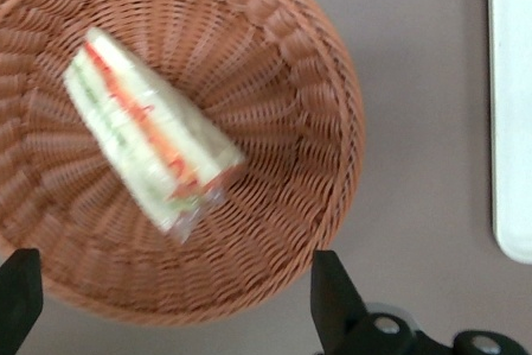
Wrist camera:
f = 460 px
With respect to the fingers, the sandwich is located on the left.
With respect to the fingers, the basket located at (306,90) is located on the right.
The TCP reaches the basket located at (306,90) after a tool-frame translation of 8.1 cm right, 3.6 cm up and 18.5 cm forward.
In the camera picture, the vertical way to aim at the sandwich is up.
